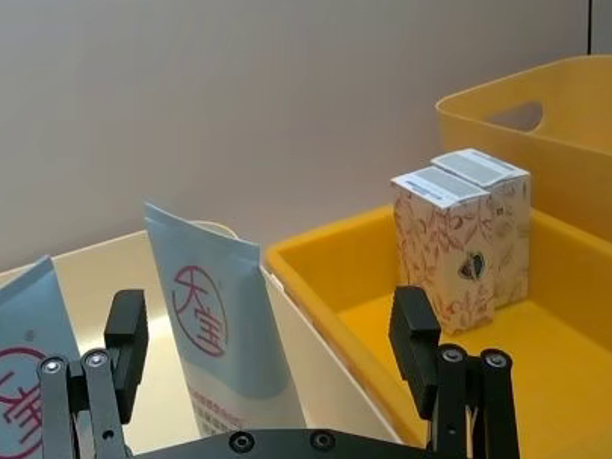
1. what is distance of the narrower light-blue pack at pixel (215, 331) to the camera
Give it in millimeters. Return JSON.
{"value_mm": 234}
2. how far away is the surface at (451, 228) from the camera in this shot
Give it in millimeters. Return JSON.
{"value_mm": 378}
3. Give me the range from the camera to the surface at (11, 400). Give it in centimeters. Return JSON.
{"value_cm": 20.2}
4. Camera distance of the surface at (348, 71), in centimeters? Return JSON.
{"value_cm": 50.1}
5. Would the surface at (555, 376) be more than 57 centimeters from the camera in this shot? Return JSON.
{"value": false}
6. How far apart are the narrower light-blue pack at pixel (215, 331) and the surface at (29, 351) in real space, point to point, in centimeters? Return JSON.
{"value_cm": 6.9}
